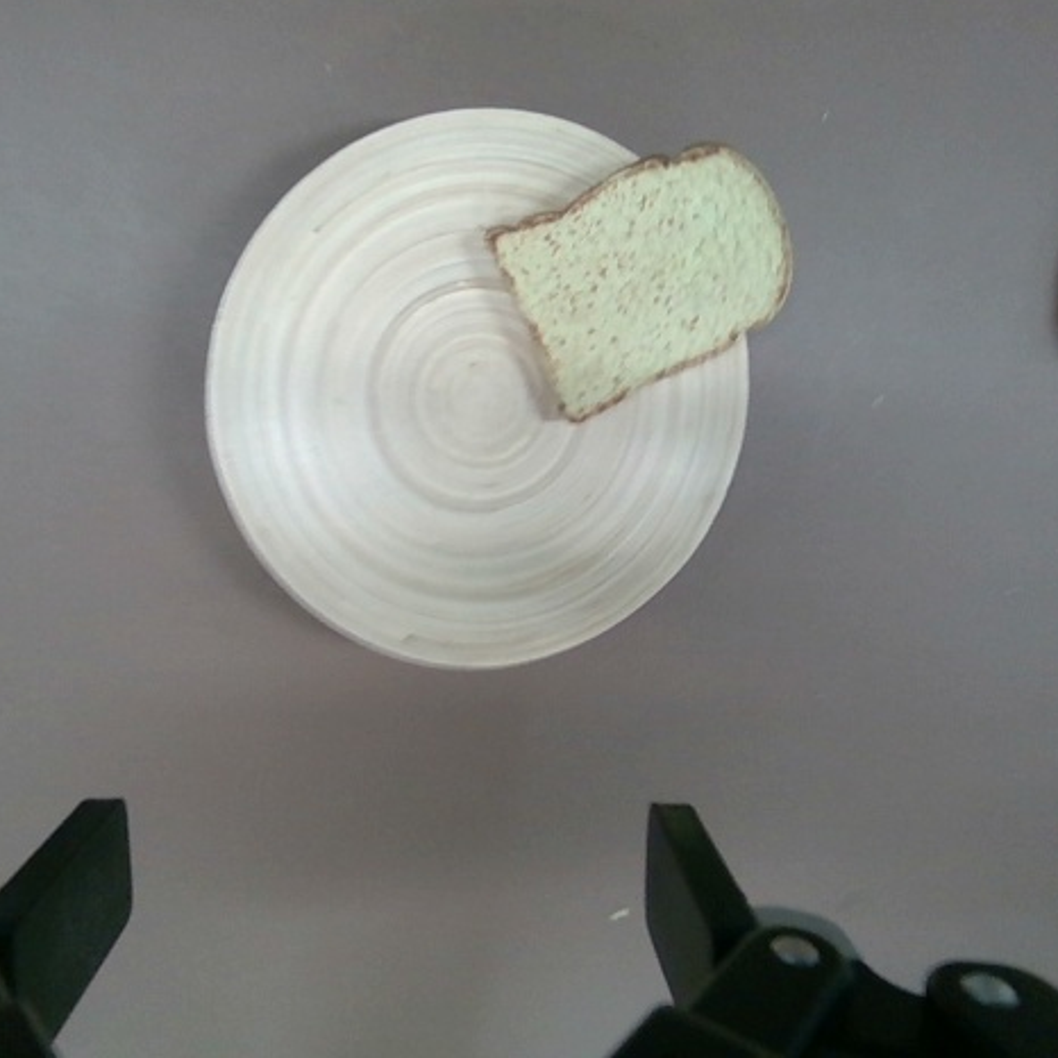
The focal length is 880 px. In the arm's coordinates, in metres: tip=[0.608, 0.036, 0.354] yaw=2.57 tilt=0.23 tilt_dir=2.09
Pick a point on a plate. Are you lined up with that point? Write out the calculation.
Plate: at (393, 446)
Spot straight below the gripper: (299, 524)
Error right in the image ≈ 0.056 m
Error up in the image ≈ 0.038 m
Image right, in the arm's axes = (cos(yaw), sin(yaw)) = (cos(2.57), sin(2.57)) = (-0.841, 0.541)
Image up, in the arm's axes = (-sin(yaw), cos(yaw)) = (-0.541, -0.841)
Move = error right · image right + error up · image up = 0.056 · (-0.841, 0.541) + 0.038 · (-0.541, -0.841) = (-0.068, -0.002) m
Target = tip + move = (0.608, 0.036) + (-0.068, -0.002) = (0.540, 0.034) m
Distance to move = √((-0.068)² + (-0.002)²) = 0.068 m
Lined up (within 0.02 m)? 0.068 ≥ 0.02, so no
